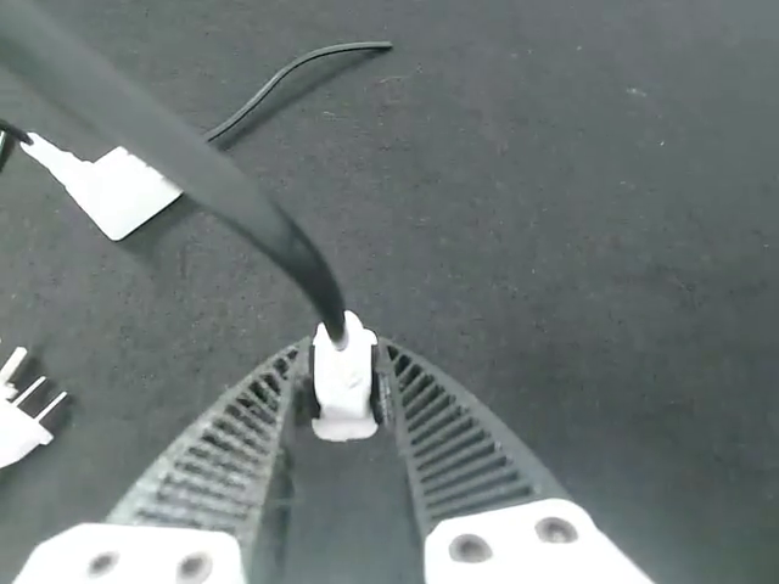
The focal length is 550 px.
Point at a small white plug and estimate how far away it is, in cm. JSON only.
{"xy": [342, 370], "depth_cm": 12.2}
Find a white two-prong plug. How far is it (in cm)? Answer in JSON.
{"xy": [22, 432], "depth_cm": 20.3}
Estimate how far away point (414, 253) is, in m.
0.24
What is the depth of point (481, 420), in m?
0.10
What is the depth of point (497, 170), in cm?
25.9
